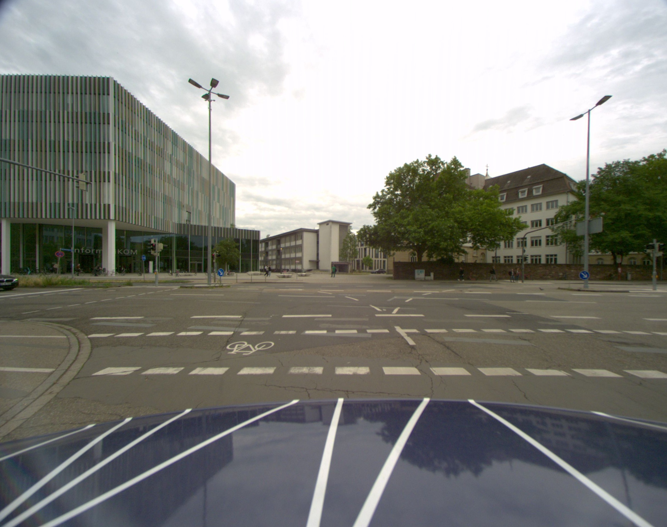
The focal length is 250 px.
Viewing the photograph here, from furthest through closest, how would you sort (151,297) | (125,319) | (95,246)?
(95,246) → (151,297) → (125,319)

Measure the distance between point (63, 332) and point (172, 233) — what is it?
167 ft

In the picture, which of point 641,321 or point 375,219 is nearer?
point 641,321

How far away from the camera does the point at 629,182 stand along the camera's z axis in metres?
32.6

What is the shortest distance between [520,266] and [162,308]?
130ft

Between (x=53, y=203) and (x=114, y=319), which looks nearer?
(x=114, y=319)

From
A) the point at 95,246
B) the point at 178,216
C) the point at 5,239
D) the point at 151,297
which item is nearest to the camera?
the point at 151,297

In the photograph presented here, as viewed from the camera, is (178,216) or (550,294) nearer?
(550,294)

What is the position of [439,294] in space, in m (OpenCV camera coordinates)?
(5.86, 1.71, 13.71)

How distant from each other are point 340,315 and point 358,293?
6955 mm

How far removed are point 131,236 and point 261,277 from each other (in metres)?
29.9

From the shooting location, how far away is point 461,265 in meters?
31.4

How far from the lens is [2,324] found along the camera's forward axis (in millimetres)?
8153

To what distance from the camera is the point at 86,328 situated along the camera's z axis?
7290 mm

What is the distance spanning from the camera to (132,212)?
40.3 m

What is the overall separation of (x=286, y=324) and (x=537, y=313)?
329 inches

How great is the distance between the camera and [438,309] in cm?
933

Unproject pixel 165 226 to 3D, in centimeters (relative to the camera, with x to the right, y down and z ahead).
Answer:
(-3086, -665, 4800)

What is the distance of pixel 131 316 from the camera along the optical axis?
8.83 m

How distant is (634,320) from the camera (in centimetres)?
732

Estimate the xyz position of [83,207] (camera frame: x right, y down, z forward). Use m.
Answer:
(-35.25, -7.90, 37.31)

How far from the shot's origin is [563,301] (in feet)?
37.0

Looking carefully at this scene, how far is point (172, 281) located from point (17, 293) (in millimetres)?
12318
